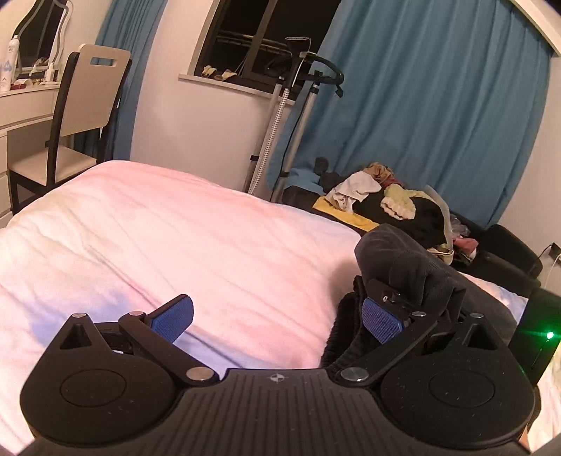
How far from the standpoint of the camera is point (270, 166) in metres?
1.27

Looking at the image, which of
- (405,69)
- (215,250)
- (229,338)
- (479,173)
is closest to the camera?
(229,338)

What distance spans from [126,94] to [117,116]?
150 millimetres

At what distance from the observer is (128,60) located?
0.76 meters

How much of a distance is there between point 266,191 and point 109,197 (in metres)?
1.02

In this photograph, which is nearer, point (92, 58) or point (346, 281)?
point (346, 281)

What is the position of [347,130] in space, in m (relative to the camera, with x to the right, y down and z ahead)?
(0.393, -0.593, 1.369)

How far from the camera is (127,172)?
0.41 meters

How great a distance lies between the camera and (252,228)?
40.2 centimetres

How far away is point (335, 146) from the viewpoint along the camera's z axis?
4.669ft

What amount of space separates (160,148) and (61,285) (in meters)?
1.53

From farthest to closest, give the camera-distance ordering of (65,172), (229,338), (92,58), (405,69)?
(405,69), (65,172), (92,58), (229,338)

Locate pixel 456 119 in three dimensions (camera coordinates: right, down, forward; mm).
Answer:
(1104, -716, 1239)

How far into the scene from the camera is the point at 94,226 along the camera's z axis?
0.901 ft

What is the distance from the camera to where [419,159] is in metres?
1.40

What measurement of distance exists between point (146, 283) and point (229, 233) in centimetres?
14.9

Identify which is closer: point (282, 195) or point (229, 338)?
point (229, 338)

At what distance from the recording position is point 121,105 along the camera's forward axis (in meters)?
1.26

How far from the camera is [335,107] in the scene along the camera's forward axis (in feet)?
4.25

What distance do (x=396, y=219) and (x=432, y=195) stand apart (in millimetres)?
387

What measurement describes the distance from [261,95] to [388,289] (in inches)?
55.57

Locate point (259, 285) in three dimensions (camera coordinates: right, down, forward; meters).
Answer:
(-0.022, 0.060, 0.312)

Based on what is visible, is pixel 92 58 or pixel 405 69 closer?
pixel 92 58
